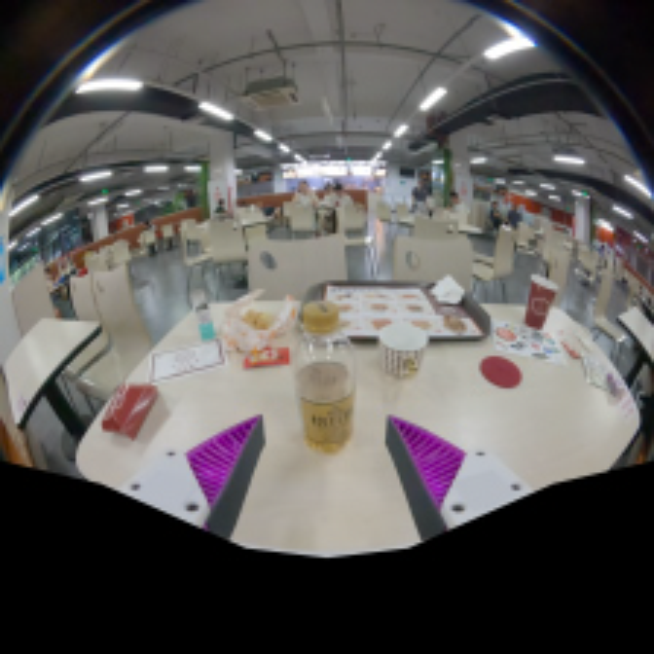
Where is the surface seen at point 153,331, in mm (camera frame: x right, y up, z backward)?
(-1762, -58, -2120)

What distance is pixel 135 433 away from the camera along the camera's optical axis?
0.27 metres

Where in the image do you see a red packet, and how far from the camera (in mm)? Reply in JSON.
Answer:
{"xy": [132, 413], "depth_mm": 276}

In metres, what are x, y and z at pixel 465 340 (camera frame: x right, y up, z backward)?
(0.279, -0.029, -0.466)

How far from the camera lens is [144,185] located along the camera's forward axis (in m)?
5.34

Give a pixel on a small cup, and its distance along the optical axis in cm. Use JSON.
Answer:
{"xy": [404, 351], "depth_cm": 36.0}

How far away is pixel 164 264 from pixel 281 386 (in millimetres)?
5724

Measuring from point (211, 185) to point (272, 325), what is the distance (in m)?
7.19

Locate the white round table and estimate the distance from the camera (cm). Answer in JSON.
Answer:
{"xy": [351, 483], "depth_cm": 23.9}

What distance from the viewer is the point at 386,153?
6455 millimetres

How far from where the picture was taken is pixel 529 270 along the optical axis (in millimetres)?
3935

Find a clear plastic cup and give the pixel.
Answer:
[325, 404]

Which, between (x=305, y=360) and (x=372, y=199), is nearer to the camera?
(x=305, y=360)

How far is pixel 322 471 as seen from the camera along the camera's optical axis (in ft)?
0.84

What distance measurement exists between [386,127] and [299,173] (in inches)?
121.19

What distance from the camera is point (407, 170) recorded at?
6.64 meters

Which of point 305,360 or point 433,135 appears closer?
point 305,360

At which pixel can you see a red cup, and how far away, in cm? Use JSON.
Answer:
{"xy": [538, 305], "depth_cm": 46.6}

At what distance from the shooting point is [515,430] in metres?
0.26

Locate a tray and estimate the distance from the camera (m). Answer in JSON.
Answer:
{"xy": [383, 310], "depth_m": 0.578}

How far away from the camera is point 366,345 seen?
47.6 cm

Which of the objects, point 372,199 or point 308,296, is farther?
point 372,199

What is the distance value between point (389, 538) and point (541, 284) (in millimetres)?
613
